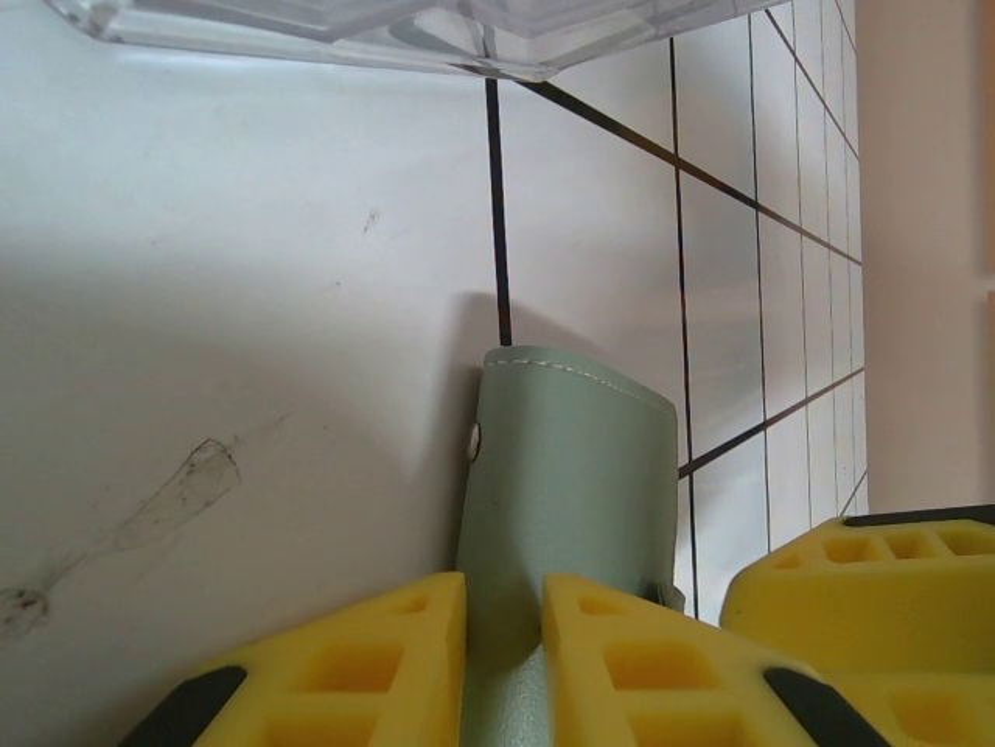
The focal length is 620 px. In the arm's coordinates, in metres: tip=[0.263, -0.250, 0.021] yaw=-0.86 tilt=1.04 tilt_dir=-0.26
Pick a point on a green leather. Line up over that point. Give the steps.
Green leather: at (571, 489)
Spot straight below the gripper: (503, 601)
Error right in the picture ≈ 0.015 m
Error up in the picture ≈ 0.016 m
Picture right, in the arm's axes = (cos(yaw), sin(yaw)) = (cos(-0.86), sin(-0.86)) = (0.652, -0.758)
Picture up, in the arm's axes = (-sin(yaw), cos(yaw)) = (0.758, 0.652)
Move = error right × picture right + error up × picture up = 0.015 × (0.652, -0.758) + 0.016 × (0.758, 0.652) = (0.022, -0.001) m
Target = tip + move = (0.263, -0.250) + (0.022, -0.001) = (0.285, -0.251) m
Length of the move = √(0.022² + (-0.001)²) = 0.022 m
Lined up already (within 0.02 m)? 0.022 ≥ 0.02, so no
